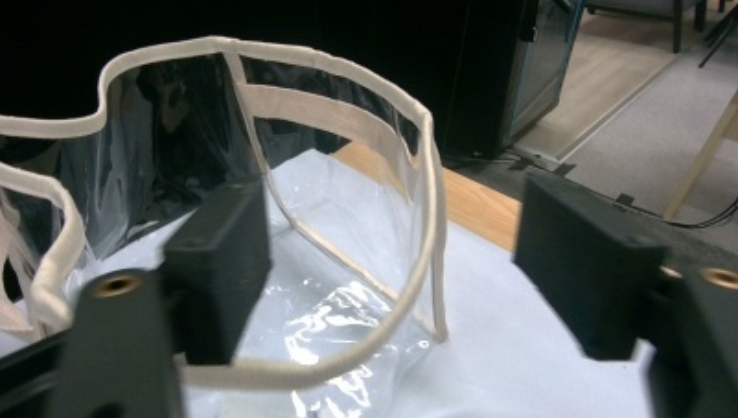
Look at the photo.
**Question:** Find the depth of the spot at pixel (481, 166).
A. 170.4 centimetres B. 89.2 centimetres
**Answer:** A

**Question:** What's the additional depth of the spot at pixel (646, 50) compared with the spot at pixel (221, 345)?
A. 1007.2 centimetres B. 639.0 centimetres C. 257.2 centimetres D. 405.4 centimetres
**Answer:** C

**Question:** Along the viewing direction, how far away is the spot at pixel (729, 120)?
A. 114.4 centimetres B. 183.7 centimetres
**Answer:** A

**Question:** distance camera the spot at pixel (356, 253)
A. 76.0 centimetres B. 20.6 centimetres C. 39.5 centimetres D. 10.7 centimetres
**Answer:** C

